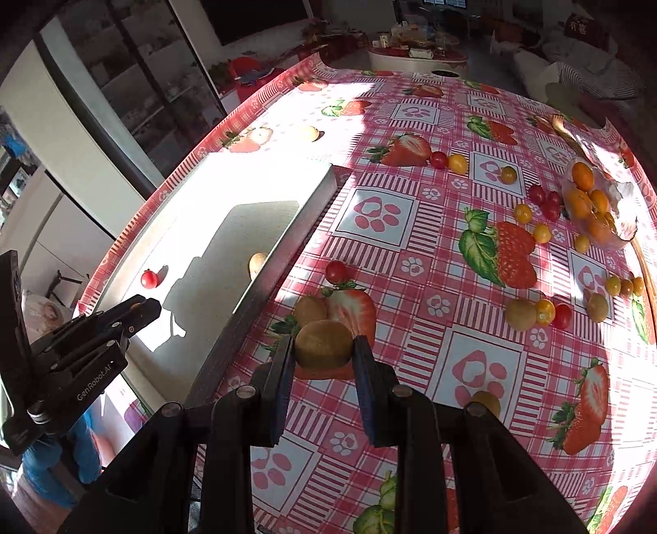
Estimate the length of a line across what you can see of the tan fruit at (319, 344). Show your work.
Real span ≈ 2.6 cm
Edges: (294, 344), (352, 344)
Span in the image = 352 − 294 = 58 px
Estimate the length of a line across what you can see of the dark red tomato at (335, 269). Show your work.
Real span ≈ 2.0 cm
Edges: (335, 260), (337, 284)
Span in the image = √((337 − 335)² + (284 − 260)²) = 24 px
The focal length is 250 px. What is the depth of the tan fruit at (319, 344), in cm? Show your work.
Distance = focal length × real span / span in the image = 250 × 2.6 / 58 = 11.2 cm
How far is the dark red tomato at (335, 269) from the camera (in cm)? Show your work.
Distance = focal length × real span / span in the image = 250 × 2.0 / 24 = 20.8 cm
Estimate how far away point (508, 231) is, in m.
0.196
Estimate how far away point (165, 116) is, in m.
1.272
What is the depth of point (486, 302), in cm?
17.3
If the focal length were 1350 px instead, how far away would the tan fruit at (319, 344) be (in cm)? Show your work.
Distance = focal length × real span / span in the image = 1350 × 2.6 / 58 = 60.5 cm
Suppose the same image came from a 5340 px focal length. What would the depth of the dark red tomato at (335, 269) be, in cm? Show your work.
Distance = focal length × real span / span in the image = 5340 × 2.0 / 24 = 445.0 cm
